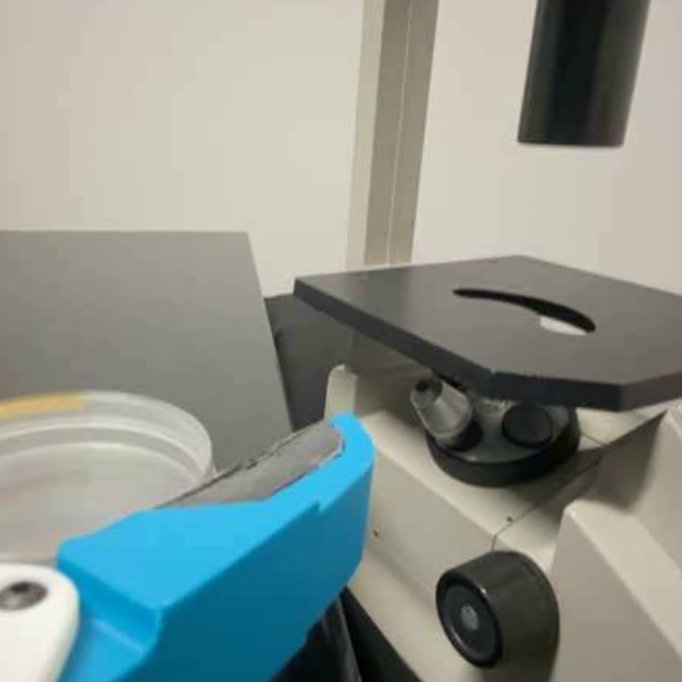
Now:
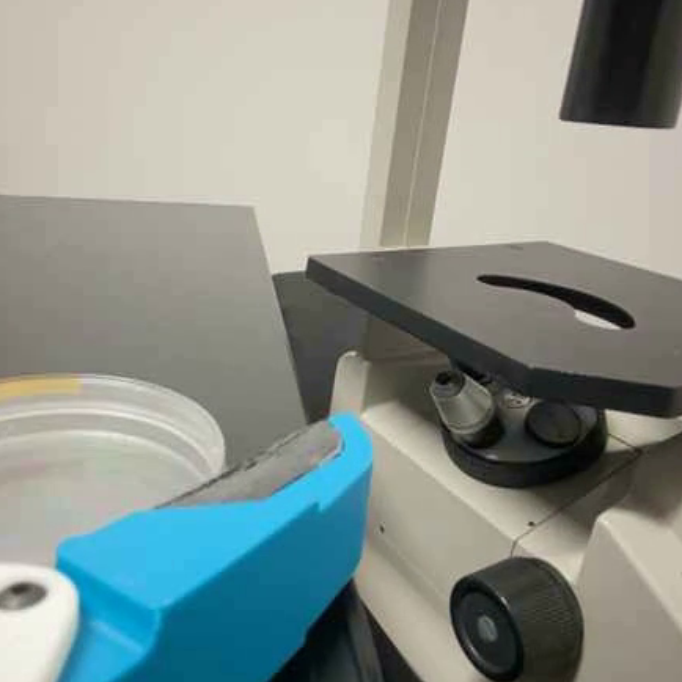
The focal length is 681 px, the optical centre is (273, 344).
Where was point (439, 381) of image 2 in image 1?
[418, 388]
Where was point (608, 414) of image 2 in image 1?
[580, 414]
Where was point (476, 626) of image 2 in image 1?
[460, 616]
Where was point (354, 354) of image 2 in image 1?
[343, 367]
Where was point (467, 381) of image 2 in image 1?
[444, 387]
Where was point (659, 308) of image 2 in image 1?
[620, 313]
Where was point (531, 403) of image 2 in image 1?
[507, 406]
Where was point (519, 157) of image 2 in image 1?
[506, 173]
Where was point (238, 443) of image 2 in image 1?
[227, 449]
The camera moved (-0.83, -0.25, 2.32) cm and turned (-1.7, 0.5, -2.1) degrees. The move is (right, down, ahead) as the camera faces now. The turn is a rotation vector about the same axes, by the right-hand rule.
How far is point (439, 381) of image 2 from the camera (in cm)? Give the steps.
In image 1: (418, 388)
Lens distortion: small
Without the rotation = (418, 388) rotated by (1.7, -0.5, 2.1) degrees = (410, 373)
Parallax in x = 410 − 439 = -29 px
Pixels from centre = 410 − 273 = 137 px
Depth = (focal length × move right − pixels from centre × move ahead) ÷ parallax = (681 × (-0.83) − 137 × 2.32) ÷ (-29) = (-565.23 − 317.84) ÷ (-29) = -883.07 ÷ (-29) = 30.5 cm
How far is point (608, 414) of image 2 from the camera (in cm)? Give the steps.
In image 1: (580, 414)
Lens distortion: small
Without the rotation = (580, 414) rotated by (1.7, -0.5, 2.1) degrees = (570, 404)
Parallax in x = 570 − 608 = -38 px
Pixels from centre = 570 − 273 = 297 px
Depth = (focal length × move right − pixels from centre × move ahead) ÷ parallax = (681 × (-0.83) − 297 × 2.32) ÷ (-38) = (-565.23 − 689.04) ÷ (-38) = -1254.27 ÷ (-38) = 33.0 cm
